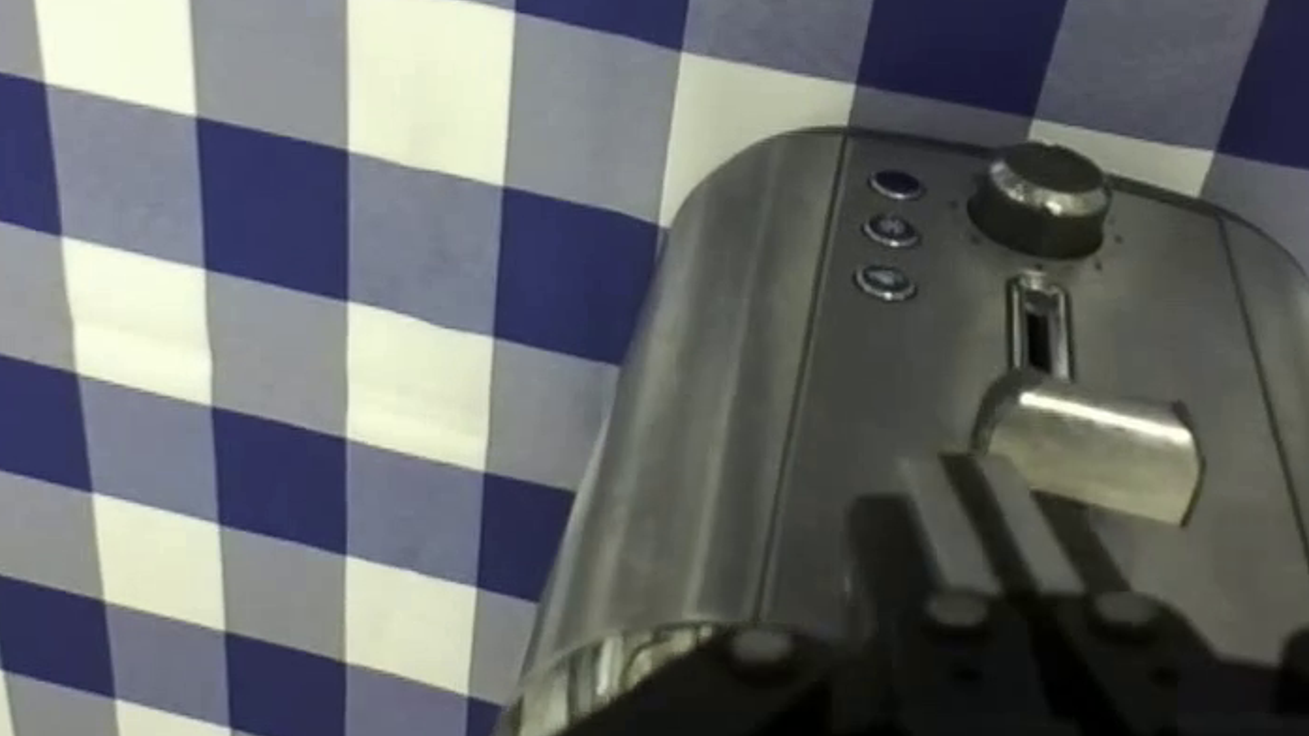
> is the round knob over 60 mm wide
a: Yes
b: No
b
